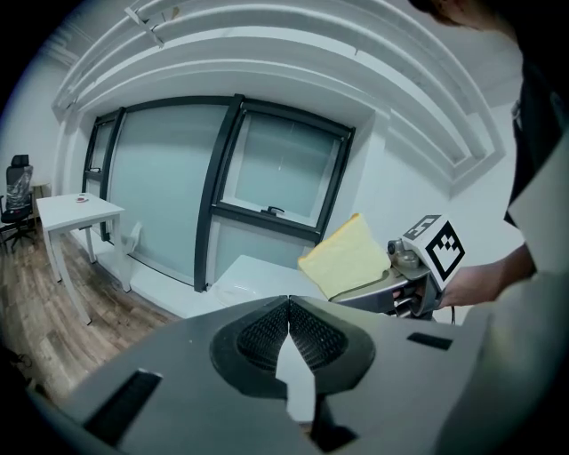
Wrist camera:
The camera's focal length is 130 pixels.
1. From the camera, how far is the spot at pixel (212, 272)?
110.5 cm
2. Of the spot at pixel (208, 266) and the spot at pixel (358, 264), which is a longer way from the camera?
the spot at pixel (208, 266)
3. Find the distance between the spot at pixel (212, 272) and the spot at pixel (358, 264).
126.8 cm
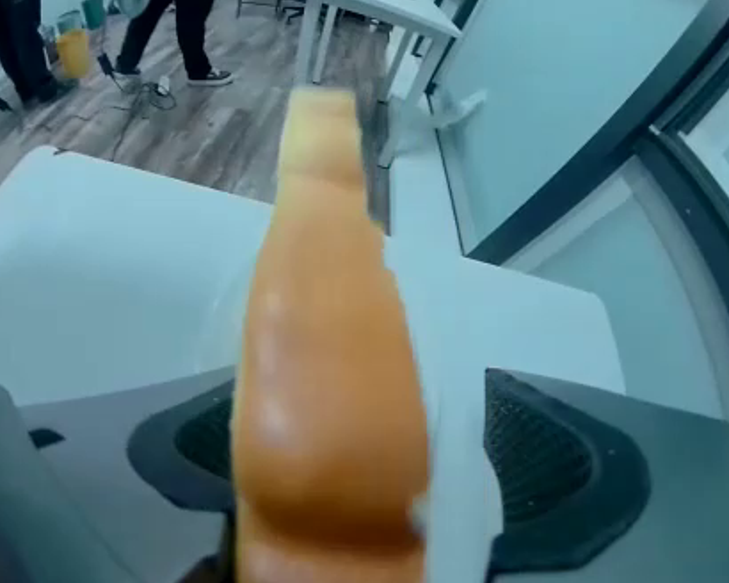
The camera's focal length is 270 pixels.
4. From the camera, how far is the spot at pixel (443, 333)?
18.2 cm
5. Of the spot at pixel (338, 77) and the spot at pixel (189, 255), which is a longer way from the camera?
the spot at pixel (338, 77)
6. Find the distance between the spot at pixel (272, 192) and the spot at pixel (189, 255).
106.6 cm
